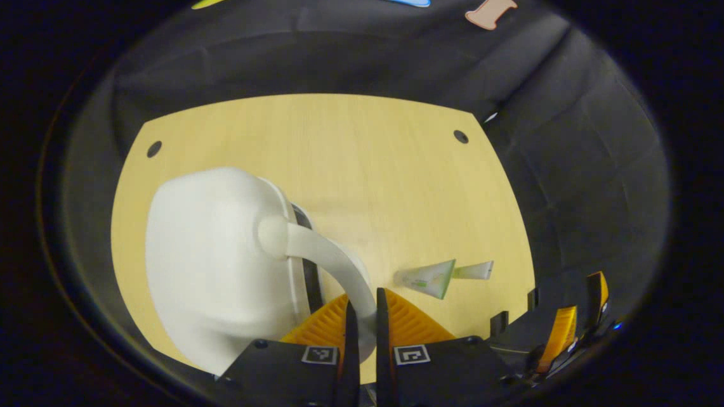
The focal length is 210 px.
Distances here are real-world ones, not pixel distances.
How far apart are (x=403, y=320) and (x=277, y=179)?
389 millimetres

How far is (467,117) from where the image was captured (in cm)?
67.8

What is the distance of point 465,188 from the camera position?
20.36 inches

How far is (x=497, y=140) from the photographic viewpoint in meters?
0.796

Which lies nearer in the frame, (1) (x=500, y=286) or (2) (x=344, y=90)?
(1) (x=500, y=286)

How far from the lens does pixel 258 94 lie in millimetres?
609

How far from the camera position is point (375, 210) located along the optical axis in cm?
42.8

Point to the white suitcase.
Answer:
(215, 266)

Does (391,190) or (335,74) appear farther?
(335,74)

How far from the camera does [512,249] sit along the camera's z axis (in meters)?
0.481

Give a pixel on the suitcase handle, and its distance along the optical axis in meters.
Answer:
(336,266), 0.112 meters

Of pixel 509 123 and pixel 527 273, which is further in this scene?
pixel 509 123

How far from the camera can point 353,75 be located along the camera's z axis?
614 mm

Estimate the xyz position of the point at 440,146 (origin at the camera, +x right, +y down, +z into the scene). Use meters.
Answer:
(0.235, -0.197, 0.558)

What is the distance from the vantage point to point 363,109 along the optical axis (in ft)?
1.769

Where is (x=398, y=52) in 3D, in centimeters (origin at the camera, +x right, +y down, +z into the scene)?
(12.5, -60.8, 51.8)

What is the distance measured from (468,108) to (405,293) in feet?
2.920

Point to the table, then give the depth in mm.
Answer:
(374, 158), 479 mm

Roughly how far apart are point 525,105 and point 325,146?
0.879 metres

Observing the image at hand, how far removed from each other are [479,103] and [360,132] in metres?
0.634
